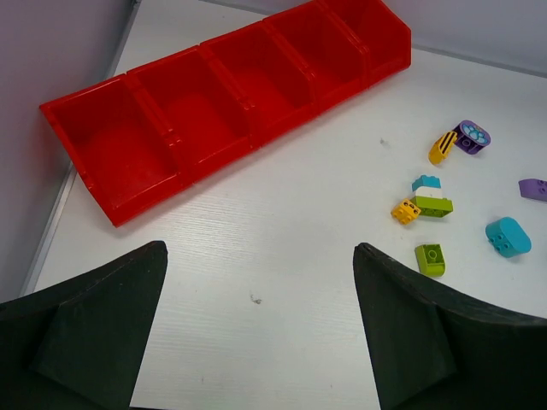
Moving left or right — which one takes the gripper toward the small yellow lego at (x=405, y=211)?
A) right
B) left
A)
the move from the small yellow lego at (x=405, y=211) to the lime green lego at (x=432, y=265) in camera left/right, up/down, forward/back?
A) left by 32 mm, up by 80 mm, back by 18 mm
B) right by 32 mm, down by 80 mm, back by 18 mm
C) left by 32 mm, down by 80 mm, back by 18 mm
D) right by 32 mm, up by 80 mm, back by 18 mm
B)
